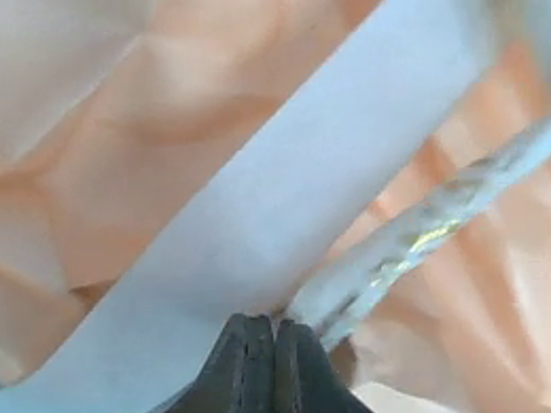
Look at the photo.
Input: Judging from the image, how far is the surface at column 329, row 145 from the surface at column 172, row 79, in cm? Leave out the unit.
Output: 3.7
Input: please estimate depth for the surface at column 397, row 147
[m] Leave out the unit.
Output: 0.164
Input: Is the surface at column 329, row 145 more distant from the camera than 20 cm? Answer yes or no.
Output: no
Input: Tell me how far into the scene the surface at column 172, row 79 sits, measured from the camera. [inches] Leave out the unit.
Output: 6.8
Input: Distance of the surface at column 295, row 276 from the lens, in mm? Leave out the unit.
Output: 158
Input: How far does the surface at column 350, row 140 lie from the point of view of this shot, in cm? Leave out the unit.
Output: 16.2
